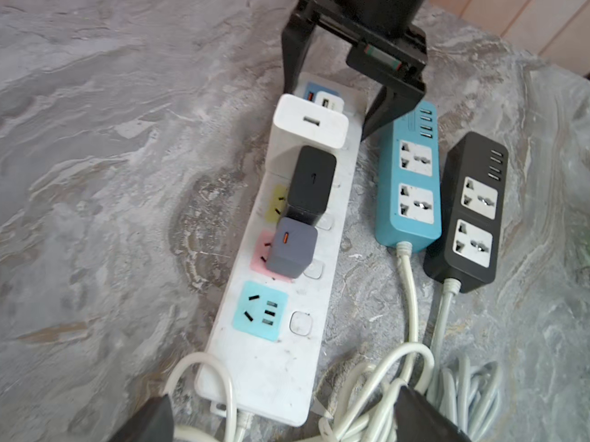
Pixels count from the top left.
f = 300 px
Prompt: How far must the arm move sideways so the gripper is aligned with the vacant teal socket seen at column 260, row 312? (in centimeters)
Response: 1.7 cm left

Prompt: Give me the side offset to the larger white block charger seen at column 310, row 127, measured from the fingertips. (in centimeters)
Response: 2.0 cm right

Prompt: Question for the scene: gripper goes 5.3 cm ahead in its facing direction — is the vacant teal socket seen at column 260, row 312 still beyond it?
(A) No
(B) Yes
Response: (B)

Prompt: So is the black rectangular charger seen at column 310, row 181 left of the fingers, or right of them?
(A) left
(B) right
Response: (B)

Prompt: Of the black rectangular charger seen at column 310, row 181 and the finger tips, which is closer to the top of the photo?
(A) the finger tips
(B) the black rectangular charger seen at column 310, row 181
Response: (B)

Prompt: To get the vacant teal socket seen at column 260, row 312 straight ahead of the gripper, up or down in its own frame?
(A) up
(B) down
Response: (B)

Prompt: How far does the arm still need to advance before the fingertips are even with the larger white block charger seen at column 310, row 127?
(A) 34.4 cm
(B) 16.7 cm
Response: (B)

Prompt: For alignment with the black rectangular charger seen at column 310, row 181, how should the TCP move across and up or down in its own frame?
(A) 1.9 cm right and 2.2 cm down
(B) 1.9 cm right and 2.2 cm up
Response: (B)

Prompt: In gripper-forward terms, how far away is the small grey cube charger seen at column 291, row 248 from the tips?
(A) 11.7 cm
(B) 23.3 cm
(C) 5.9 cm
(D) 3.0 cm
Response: (A)

